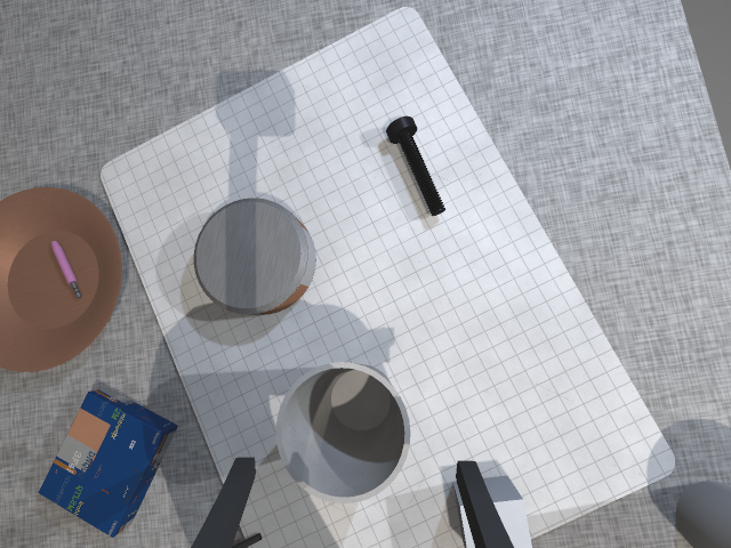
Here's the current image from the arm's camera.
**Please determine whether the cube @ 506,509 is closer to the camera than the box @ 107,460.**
yes

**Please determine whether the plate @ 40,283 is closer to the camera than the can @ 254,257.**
no

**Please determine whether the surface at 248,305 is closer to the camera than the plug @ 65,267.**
yes

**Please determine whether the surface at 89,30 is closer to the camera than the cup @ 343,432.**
no

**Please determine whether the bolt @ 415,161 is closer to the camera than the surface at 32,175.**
yes

